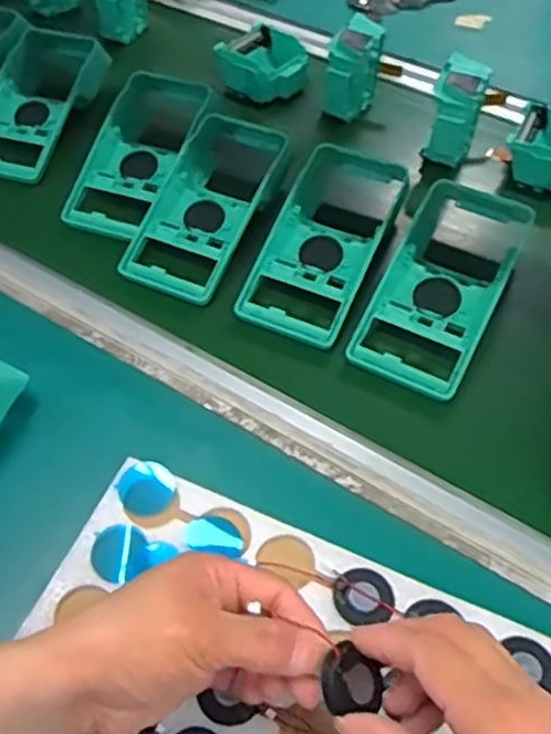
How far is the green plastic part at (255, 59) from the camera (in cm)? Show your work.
Edges: (216, 64), (308, 64)
Real size ≈ 9.5 cm
Apparent size = 308 - 216 = 92 px
Focal length ≈ 750 px
Depth = focal length * real size / apparent size = 750 * 9.5 / 92 = 77.4 cm
